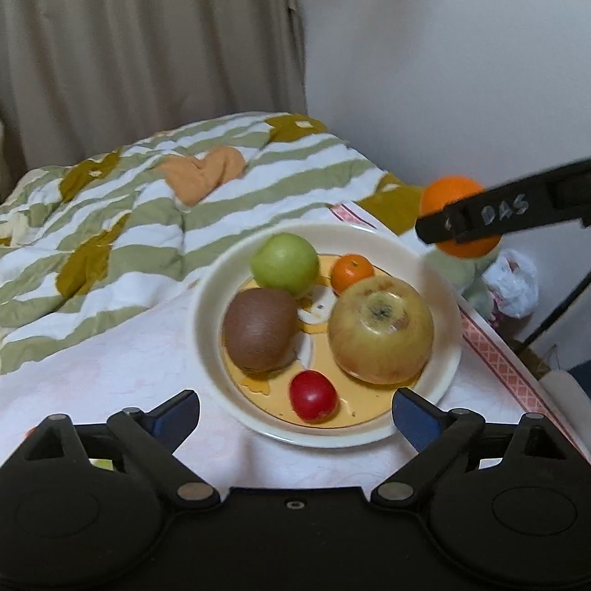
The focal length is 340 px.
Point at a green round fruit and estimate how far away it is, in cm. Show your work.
Pixel: (286, 263)
Opposite edges: (256, 253), (318, 273)
Apparent span = √((318 − 256)² + (273 − 253)²) = 65 px
True span ≈ 5.0 cm
Distance from the camera = focal length × true span ÷ apparent span = 340 × 5.0 ÷ 65 = 26.2 cm
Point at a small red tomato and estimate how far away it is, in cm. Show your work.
Pixel: (314, 398)
Opposite edges: (298, 373), (326, 419)
Apparent span = √((326 − 298)² + (419 − 373)²) = 54 px
True span ≈ 3.4 cm
Distance from the camera = focal length × true span ÷ apparent span = 340 × 3.4 ÷ 54 = 21.4 cm
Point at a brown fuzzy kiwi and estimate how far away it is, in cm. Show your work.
Pixel: (261, 317)
Opposite edges: (259, 372), (260, 288)
Apparent span = √((260 − 259)² + (372 − 288)²) = 84 px
True span ≈ 5.8 cm
Distance from the camera = focal length × true span ÷ apparent span = 340 × 5.8 ÷ 84 = 23.5 cm
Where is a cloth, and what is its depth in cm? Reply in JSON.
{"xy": [74, 78], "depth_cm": 76.4}
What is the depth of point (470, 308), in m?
0.270
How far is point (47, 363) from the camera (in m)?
0.275
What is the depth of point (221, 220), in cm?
68.0
